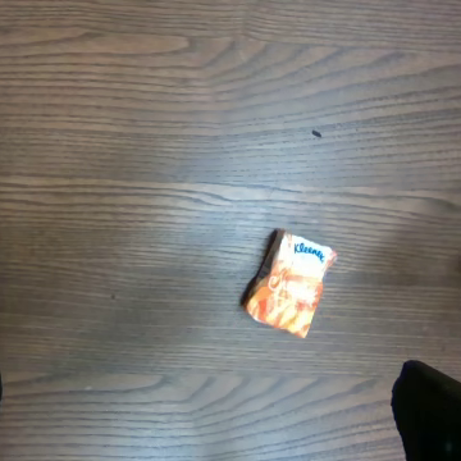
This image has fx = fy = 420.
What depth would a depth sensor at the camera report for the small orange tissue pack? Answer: 32.3cm.
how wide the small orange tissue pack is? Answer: 5.0cm.
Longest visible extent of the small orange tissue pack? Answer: 7.2cm.
